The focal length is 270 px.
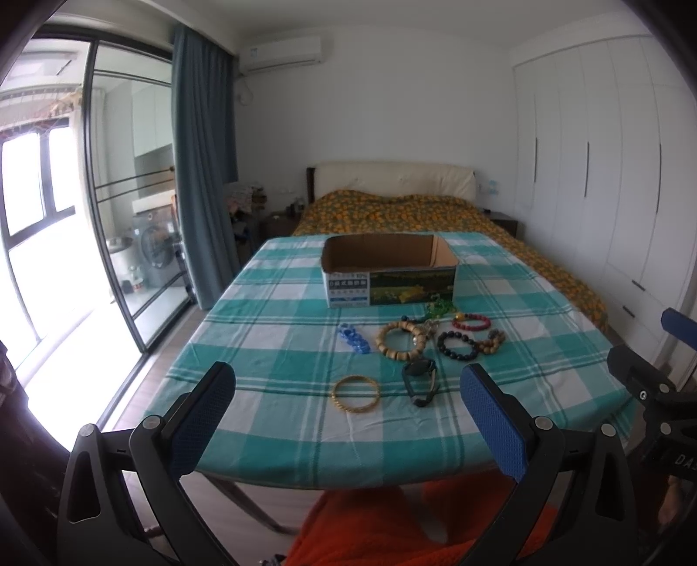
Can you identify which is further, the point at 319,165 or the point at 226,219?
the point at 319,165

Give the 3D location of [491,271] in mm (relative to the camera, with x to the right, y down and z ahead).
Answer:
(407, -48, 677)

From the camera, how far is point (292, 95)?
217.1 centimetres

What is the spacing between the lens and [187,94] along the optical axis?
129.2cm

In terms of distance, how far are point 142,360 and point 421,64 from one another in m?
3.59

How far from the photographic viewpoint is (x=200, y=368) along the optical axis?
1.299 feet

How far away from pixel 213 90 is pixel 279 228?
158.6 cm

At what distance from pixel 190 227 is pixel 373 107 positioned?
6.652 ft

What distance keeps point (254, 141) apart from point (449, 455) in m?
2.97

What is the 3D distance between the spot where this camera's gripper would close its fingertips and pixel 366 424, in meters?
0.23

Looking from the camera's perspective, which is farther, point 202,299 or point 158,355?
point 202,299

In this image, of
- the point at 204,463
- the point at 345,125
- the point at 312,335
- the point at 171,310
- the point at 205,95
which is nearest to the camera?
the point at 204,463

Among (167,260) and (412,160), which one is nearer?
(167,260)

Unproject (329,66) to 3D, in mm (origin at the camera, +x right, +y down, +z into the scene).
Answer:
(-168, -2221, 2019)

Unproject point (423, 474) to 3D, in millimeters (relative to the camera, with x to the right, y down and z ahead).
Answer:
(89, 213, 246)

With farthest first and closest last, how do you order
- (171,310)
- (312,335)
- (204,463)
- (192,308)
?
(192,308), (171,310), (312,335), (204,463)

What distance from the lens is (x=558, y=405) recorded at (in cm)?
27.5

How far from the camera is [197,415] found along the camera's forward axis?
0.08 m

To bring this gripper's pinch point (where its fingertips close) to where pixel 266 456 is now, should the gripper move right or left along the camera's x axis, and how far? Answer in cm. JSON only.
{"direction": "left", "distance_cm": 9.3}

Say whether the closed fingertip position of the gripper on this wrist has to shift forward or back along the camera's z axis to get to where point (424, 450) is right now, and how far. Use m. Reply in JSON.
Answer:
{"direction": "forward", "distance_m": 0.134}

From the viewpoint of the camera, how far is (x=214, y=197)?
5.972ft

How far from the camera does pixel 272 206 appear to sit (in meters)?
2.74

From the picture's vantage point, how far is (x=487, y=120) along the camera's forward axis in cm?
220.8

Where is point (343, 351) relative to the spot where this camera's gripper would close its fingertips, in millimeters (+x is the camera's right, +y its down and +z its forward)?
(-4, 69, 308)

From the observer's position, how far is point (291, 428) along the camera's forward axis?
0.30 meters

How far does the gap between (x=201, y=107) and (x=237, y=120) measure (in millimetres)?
906

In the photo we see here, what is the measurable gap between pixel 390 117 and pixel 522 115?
1.53 m
